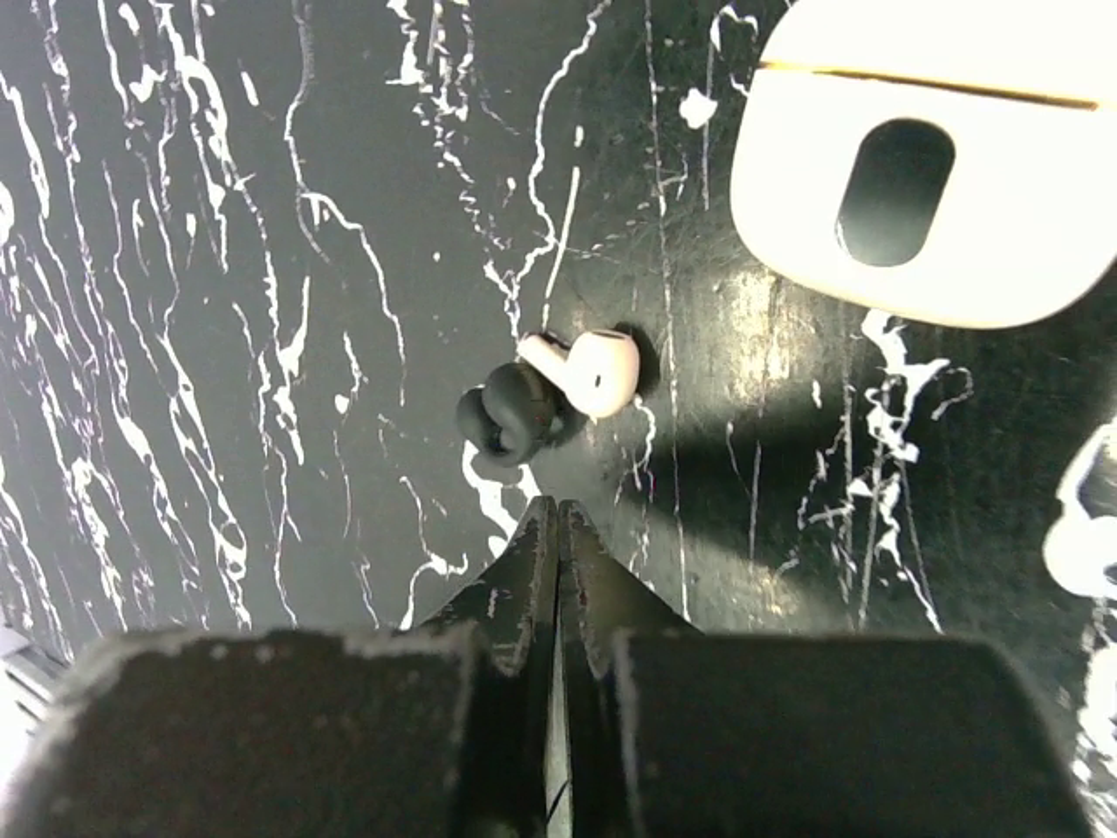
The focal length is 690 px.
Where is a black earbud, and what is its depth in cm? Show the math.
Location: (507, 418)
Endpoints: (482, 385), (541, 445)
Span in the image = √((541 − 482)² + (445 − 385)²) = 84 px
Real span ≈ 2.0 cm
Distance from the camera = focal length × real span / span in the image = 690 × 2.0 / 84 = 16.4 cm
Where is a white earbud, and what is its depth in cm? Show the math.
Location: (596, 374)
Endpoints: (578, 337), (578, 409)
Span in the image = 409 − 337 = 72 px
Real span ≈ 1.5 cm
Distance from the camera = focal length × real span / span in the image = 690 × 1.5 / 72 = 14.4 cm
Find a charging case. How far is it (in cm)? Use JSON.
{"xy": [925, 161], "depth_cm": 8.7}
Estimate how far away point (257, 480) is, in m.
0.253
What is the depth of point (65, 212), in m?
0.289
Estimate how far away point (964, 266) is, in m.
0.089
